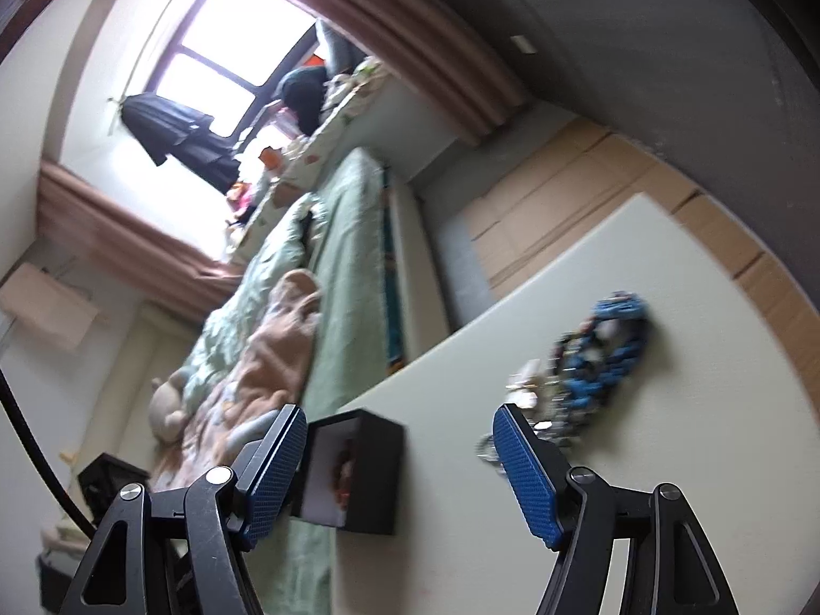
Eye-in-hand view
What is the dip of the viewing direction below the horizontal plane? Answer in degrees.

32 degrees

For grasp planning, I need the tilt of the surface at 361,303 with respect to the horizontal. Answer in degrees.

88 degrees

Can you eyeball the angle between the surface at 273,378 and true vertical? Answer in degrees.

59 degrees

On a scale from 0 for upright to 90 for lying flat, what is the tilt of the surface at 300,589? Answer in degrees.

89 degrees

